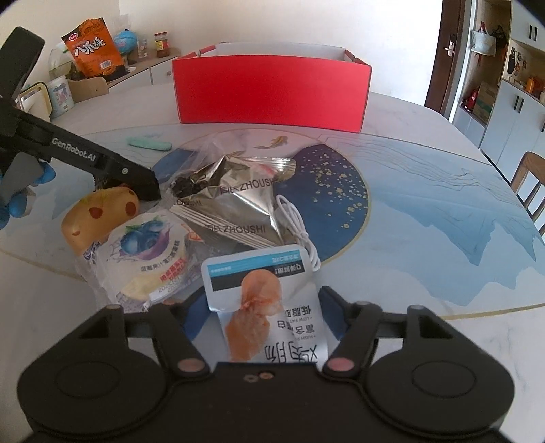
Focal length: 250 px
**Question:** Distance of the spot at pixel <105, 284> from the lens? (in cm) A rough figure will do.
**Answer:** 13 centimetres

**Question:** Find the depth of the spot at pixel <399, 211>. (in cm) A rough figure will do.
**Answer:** 22 centimetres

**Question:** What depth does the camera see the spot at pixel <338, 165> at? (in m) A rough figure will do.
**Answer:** 0.28 metres

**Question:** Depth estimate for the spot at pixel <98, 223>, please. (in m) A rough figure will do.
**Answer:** 0.16 metres

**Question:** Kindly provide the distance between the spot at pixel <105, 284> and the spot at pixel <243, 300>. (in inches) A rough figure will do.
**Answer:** 3 inches

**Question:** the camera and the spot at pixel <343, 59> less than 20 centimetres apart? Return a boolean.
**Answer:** false

